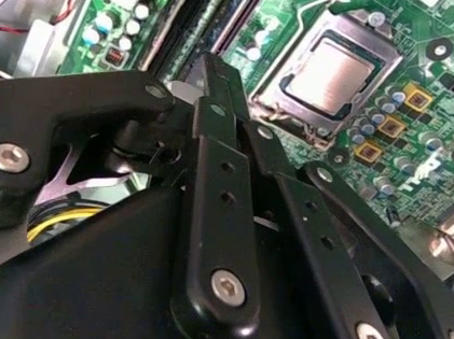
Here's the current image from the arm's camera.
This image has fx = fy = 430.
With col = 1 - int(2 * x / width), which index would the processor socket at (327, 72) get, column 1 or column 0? Column 0.
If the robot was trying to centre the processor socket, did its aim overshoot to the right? No.
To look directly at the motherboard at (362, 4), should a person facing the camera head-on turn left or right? Left.
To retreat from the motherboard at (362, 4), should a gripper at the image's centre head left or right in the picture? Left.
